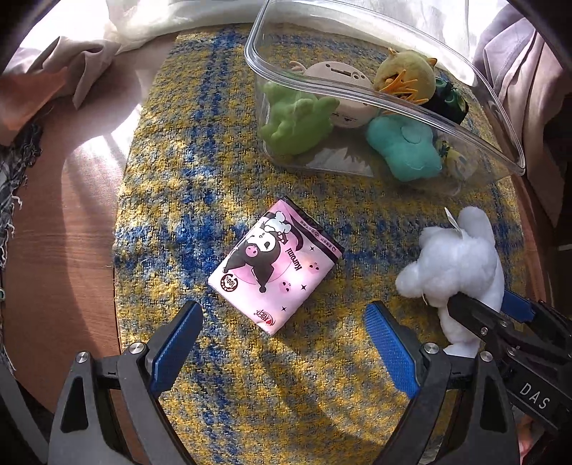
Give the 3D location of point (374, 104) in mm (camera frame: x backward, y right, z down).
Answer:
(-79, 40, -62)

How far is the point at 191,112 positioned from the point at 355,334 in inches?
9.32

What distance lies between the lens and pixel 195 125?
0.163 metres

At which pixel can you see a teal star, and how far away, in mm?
(404,147), 152 mm

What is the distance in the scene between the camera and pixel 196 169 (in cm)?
15.9

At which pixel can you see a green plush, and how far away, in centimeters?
(293, 114), 12.3 centimeters

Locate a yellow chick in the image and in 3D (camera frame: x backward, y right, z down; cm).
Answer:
(408, 79), at (-11.9, 9.9, -13.1)

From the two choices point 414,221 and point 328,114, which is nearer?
point 328,114

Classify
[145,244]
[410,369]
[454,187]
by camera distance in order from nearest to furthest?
[410,369] → [145,244] → [454,187]

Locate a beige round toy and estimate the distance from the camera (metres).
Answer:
(339, 73), 0.143 metres

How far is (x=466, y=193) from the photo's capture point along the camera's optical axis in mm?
183

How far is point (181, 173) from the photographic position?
15.7 centimetres

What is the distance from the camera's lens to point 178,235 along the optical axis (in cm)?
14.9

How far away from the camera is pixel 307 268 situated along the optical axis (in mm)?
130

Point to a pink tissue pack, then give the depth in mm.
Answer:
[274, 267], 128 mm

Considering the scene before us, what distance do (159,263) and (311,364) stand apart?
0.450 ft

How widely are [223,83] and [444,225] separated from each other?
259 mm

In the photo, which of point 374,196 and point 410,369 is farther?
point 374,196

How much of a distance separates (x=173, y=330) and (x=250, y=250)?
0.212 feet

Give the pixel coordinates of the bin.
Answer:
(493,104)

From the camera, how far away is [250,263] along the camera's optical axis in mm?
127

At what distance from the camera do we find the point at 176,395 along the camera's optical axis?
0.131m

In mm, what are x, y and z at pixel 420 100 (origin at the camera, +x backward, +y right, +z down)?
(-129, 113, -118)
